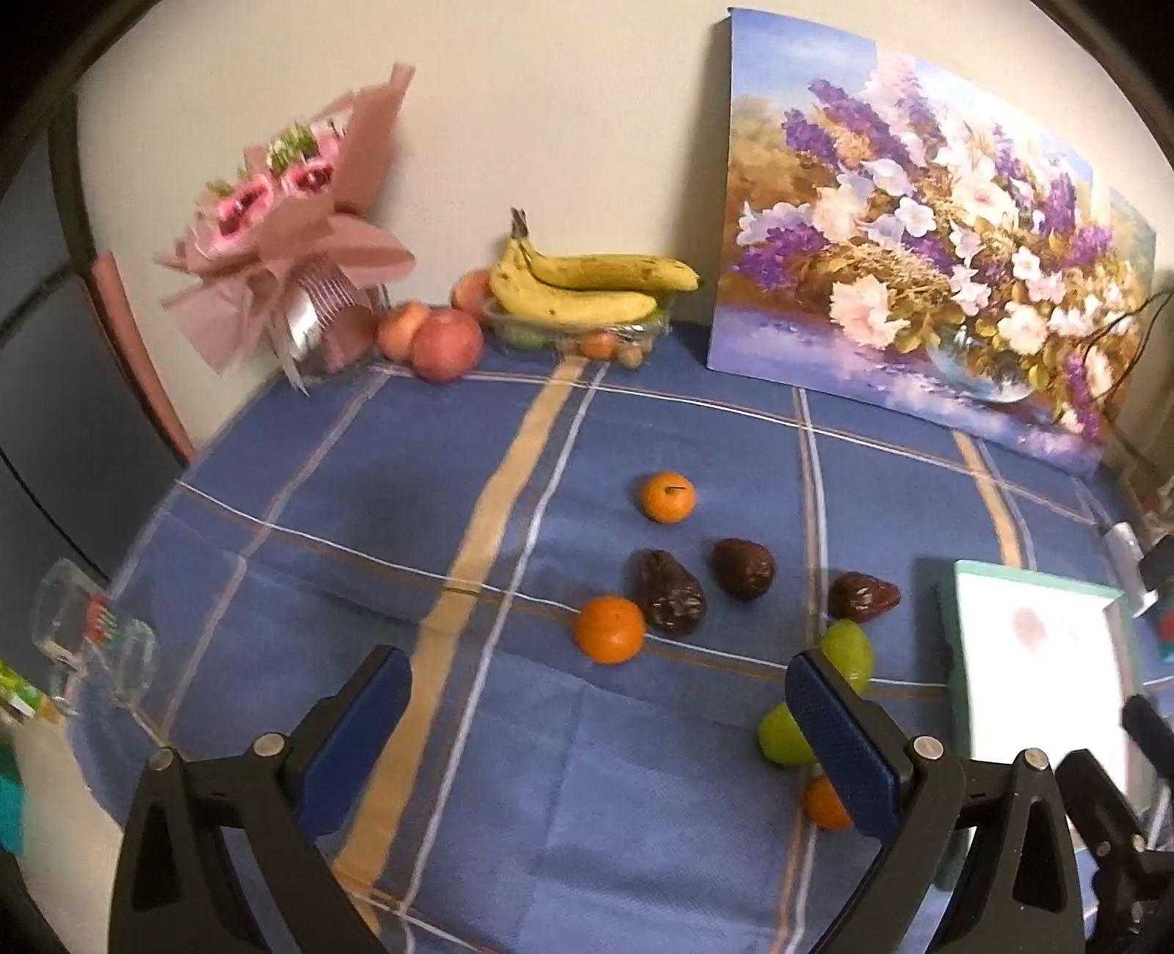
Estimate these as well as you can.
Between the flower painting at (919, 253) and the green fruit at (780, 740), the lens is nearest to the green fruit.
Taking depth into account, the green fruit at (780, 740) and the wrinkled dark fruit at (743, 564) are 104 millimetres apart.
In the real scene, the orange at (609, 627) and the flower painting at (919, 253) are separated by 426 millimetres, point to point.
